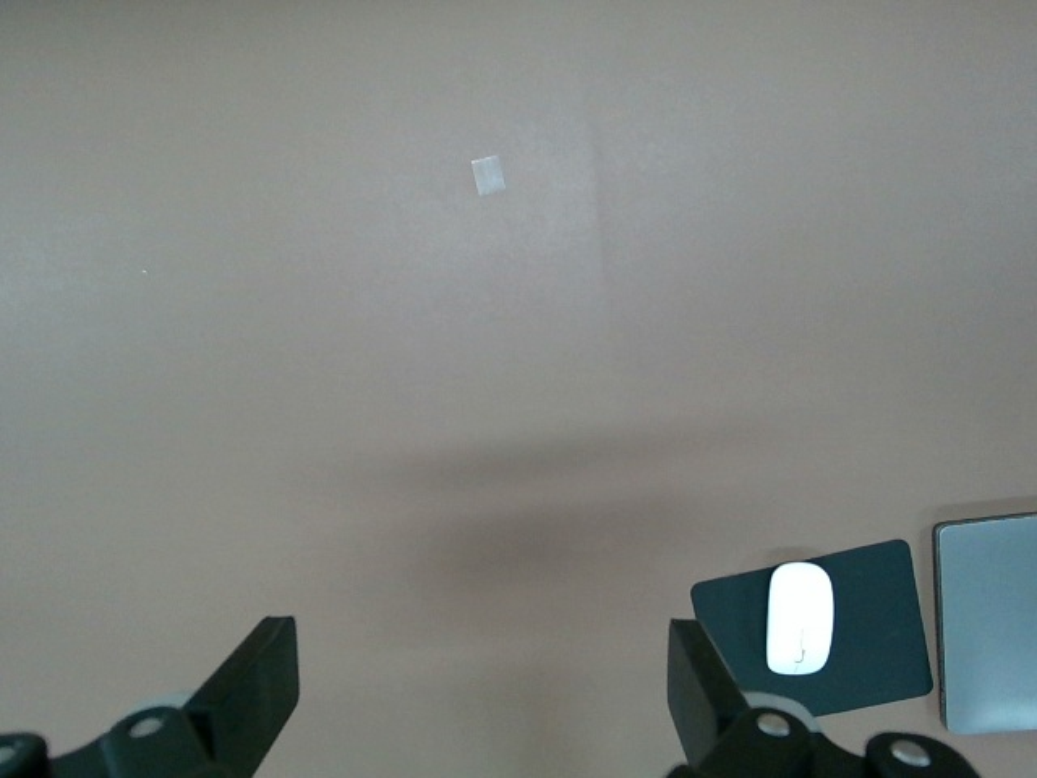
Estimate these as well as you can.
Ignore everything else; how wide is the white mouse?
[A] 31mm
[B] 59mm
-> [B]
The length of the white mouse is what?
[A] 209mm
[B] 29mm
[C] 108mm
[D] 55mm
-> [C]
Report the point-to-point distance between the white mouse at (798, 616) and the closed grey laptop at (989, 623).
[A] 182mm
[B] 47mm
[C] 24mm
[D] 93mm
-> [A]
